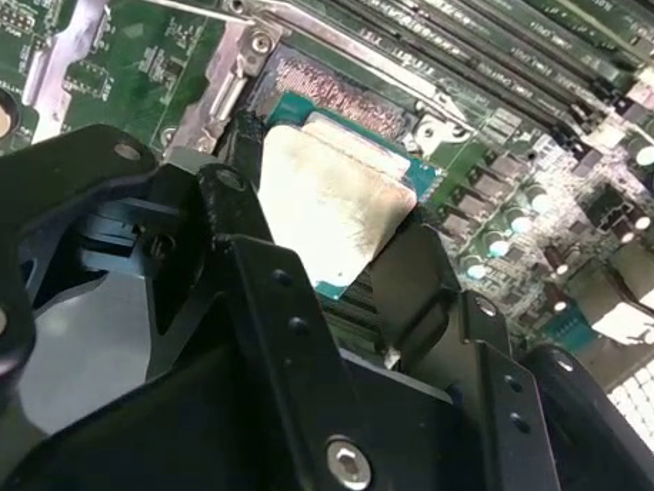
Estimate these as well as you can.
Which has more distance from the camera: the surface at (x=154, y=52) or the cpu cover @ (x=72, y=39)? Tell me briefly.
The surface at (x=154, y=52), I'd say.

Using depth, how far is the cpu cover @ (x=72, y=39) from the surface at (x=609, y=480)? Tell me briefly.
Around 0.155m.

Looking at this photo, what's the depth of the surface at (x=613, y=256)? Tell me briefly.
Estimated at 0.253m.

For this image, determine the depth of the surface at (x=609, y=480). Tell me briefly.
The camera is 0.098m from the surface at (x=609, y=480).

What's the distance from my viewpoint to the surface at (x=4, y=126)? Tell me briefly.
It's roughly 0.201m from the lens.

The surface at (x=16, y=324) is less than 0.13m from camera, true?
yes

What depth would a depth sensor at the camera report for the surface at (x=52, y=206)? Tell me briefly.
Its depth is about 0.079m.

